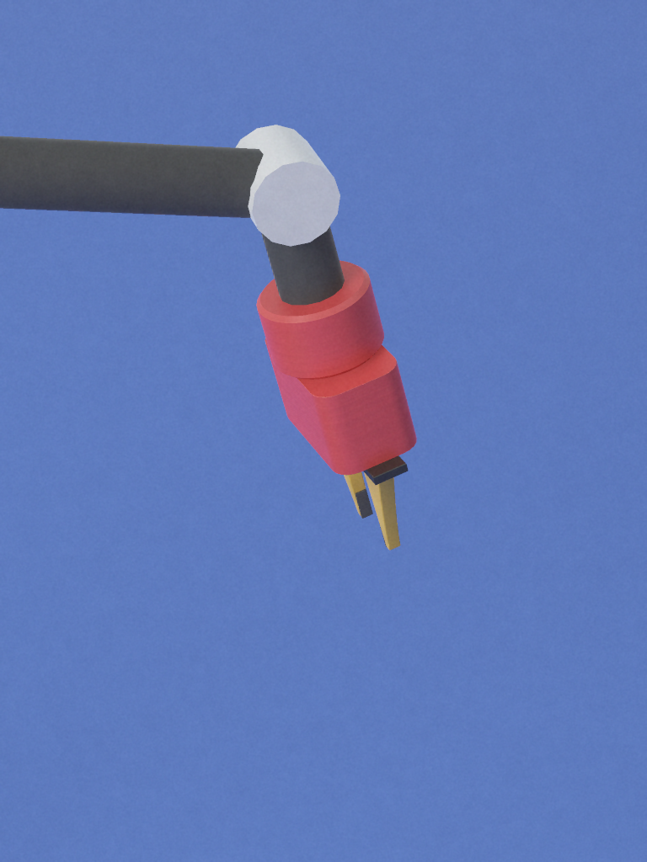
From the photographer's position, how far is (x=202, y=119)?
2.869m

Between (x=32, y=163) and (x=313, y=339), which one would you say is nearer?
(x=32, y=163)

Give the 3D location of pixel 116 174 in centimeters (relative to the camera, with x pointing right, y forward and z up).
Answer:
(-11.5, 121.3, 14.3)

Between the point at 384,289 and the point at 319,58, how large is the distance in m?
0.703

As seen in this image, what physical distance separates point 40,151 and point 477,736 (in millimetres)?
735

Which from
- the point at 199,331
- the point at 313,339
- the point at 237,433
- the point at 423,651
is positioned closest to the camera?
the point at 313,339

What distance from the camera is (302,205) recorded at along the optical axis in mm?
1245

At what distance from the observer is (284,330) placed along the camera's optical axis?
1286 mm

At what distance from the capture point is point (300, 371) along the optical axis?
1.299 meters

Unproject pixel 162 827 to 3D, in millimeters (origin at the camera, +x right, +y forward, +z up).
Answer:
(-125, 1685, -306)

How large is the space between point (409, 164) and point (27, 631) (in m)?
1.004

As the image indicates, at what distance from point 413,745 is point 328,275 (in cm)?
58.3

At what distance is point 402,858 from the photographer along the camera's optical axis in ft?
5.371

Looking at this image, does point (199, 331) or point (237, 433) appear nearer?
point (237, 433)

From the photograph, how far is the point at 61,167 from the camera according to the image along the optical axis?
1203mm

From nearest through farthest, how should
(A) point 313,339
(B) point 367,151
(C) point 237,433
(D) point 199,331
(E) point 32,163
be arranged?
(E) point 32,163
(A) point 313,339
(C) point 237,433
(D) point 199,331
(B) point 367,151

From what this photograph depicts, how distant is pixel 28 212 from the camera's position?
265.9 cm

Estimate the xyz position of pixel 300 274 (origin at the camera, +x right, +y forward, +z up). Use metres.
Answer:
(-0.014, 1.276, 0.092)

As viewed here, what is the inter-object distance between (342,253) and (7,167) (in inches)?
52.27

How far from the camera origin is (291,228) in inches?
49.23

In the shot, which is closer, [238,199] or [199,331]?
[238,199]

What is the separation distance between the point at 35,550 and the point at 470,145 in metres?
0.966

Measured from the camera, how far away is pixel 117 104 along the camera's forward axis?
2931mm
